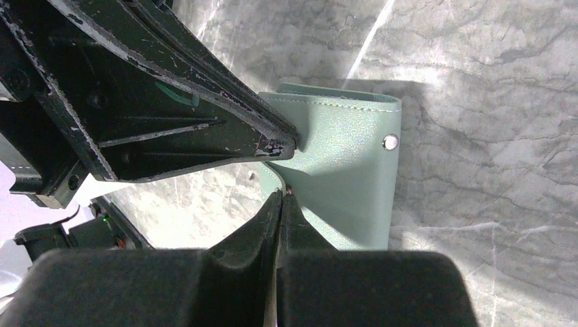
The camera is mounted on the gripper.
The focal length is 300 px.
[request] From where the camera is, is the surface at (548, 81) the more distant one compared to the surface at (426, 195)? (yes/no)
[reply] no
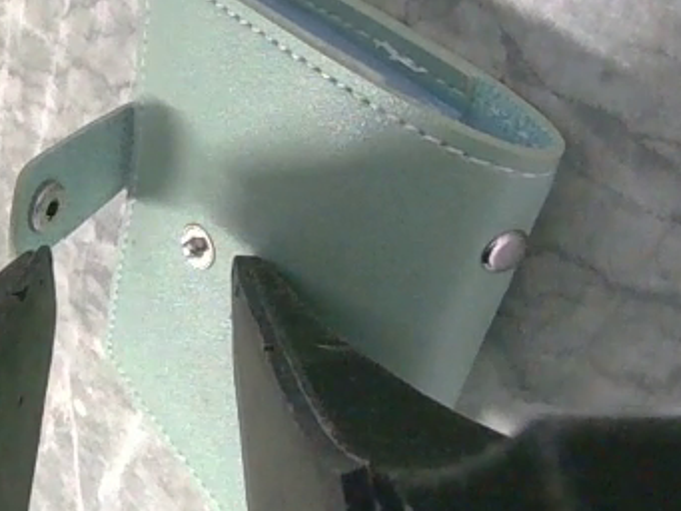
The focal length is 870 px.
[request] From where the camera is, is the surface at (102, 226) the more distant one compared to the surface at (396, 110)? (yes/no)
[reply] yes
